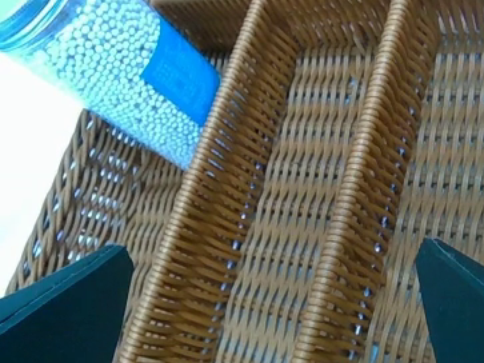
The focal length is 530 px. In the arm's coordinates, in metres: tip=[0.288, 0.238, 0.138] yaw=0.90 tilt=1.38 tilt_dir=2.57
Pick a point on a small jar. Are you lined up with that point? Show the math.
Small jar: pixel (52, 7)
Where the gripper would land, going straight down: (398, 326)
Gap right in the picture: about -0.078 m
Gap up in the picture: about 0.104 m
Picture right, in the arm's axes = (cos(yaw), sin(yaw)) = (cos(0.90), sin(0.90)) = (0.622, 0.783)
Picture up, in the arm's axes = (-sin(yaw), cos(yaw)) = (-0.783, 0.622)
Move = gap right * picture right + gap up * picture up = -0.078 * (0.622, 0.783) + 0.104 * (-0.783, 0.622) = (-0.130, 0.004) m
New position = tip + move = (0.288, 0.238) + (-0.130, 0.004) = (0.158, 0.242) m
Length of the move = sqrt((-0.130)^2 + 0.004^2) = 0.130 m
Lined up (within 0.02 m)? 0.130 >= 0.02, so no
